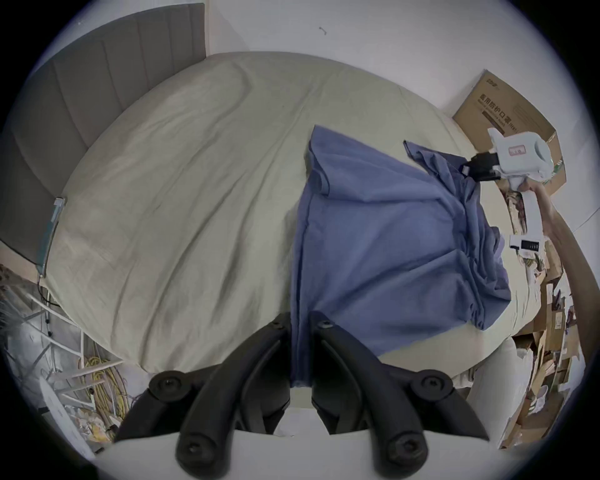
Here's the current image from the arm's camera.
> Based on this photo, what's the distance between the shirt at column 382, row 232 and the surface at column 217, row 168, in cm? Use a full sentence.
The straight-line distance between the shirt at column 382, row 232 and the surface at column 217, row 168 is 20.6 cm.
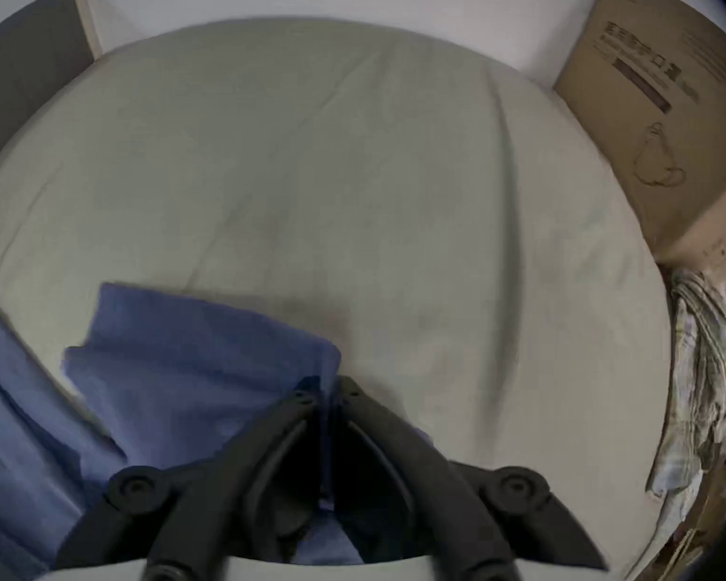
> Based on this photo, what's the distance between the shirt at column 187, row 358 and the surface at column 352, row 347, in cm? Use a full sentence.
The straight-line distance between the shirt at column 187, row 358 and the surface at column 352, row 347 is 9.3 cm.
